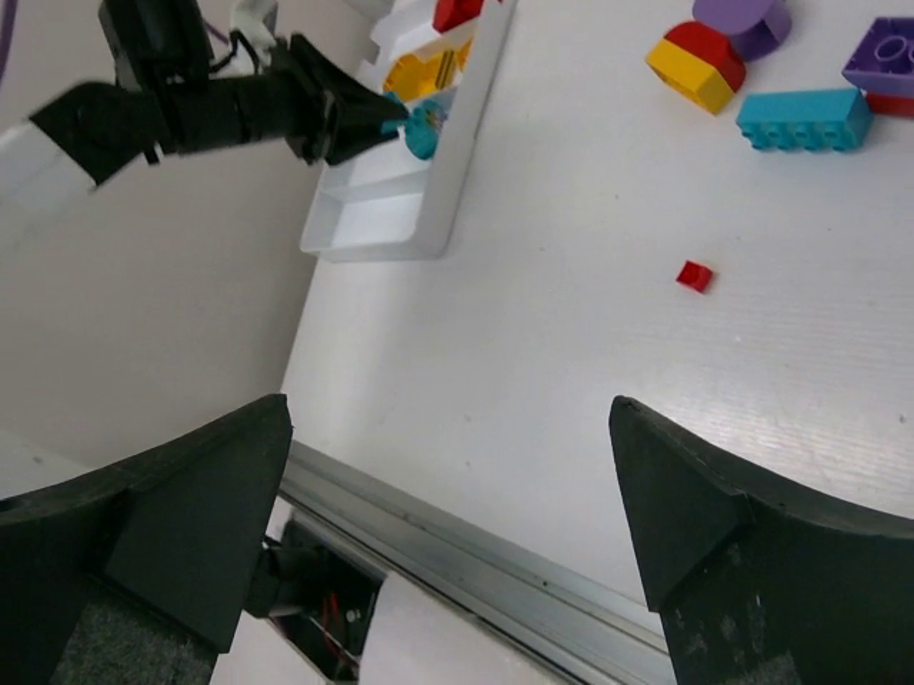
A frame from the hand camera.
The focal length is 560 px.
- If this photo were mirrored side-to-side, on which side of centre would the tiny red brick at 696,277 be: left or right?
1) left
2) right
- 1
- After rotating the image 180 degrees, would the tiny red brick at 696,277 be shown lower than the teal brick at 807,120?
1) yes
2) no
- 2
- Would shifting the gripper to the left, as the camera sees it, shrink its sideways misalignment with the tiny red brick at 696,277?
1) yes
2) no
- 2
